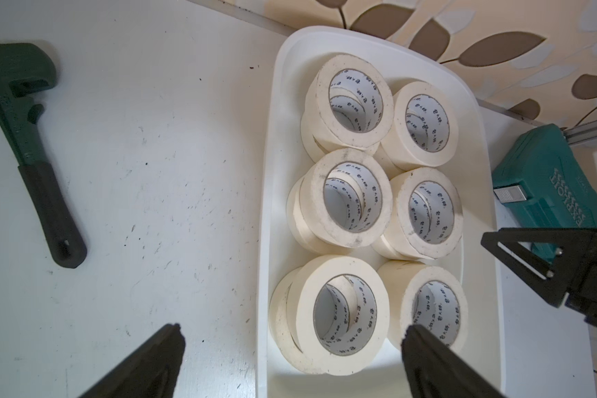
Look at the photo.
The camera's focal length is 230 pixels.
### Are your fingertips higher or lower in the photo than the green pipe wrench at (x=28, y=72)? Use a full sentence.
The fingertips are lower in the photo.

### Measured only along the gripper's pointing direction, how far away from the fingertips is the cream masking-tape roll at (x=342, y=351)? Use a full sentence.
In the gripper's forward direction, the gap from the tips to the cream masking-tape roll at (x=342, y=351) measures 9.4 centimetres.

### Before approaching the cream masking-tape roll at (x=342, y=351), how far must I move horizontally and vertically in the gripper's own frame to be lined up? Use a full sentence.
It's 5.2 centimetres right and 15.9 centimetres down in the gripper's frame.

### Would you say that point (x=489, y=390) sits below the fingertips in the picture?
Yes.

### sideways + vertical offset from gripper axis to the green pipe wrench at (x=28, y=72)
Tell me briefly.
You'd move 27.2 centimetres left and 9.5 centimetres up.

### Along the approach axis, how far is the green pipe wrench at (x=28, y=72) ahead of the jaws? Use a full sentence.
Measured along the approach axis, the fingertips are short of the green pipe wrench at (x=28, y=72) by 20.5 centimetres.

